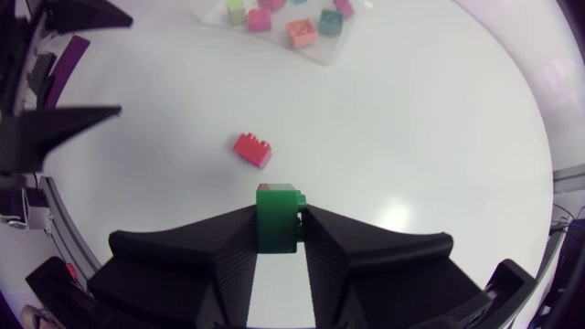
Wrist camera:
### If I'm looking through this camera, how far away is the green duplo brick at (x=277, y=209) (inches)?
about 3.5 inches

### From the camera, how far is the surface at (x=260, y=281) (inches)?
about 7.8 inches

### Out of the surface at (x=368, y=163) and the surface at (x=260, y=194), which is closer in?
the surface at (x=260, y=194)

